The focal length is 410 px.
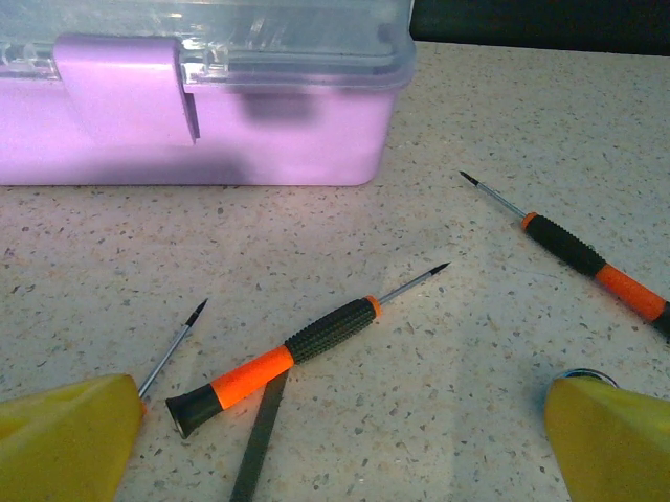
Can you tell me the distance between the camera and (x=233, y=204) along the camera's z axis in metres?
0.23

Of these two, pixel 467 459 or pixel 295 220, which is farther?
pixel 295 220

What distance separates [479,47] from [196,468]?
42.4cm

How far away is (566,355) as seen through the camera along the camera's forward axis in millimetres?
184

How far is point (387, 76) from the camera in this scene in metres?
0.19

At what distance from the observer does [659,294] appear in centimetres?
21.1

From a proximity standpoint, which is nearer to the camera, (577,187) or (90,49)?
(90,49)

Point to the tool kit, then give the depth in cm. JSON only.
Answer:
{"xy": [199, 105], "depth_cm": 19.1}

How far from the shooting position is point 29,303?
0.596 ft

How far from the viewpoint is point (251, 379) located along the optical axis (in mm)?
156

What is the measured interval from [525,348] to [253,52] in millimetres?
179

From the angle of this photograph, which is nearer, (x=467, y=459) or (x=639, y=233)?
(x=467, y=459)

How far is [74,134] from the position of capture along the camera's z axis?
0.20m

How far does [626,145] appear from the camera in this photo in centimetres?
30.1

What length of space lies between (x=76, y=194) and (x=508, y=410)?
0.25m

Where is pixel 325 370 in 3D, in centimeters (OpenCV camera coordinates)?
(-0.4, 5.1, 17.1)

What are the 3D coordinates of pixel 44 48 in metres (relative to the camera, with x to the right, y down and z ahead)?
(-0.120, -0.083, 0.166)

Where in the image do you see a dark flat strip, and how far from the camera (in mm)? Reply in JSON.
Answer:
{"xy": [262, 429], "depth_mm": 153}

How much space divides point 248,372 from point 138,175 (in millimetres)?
137
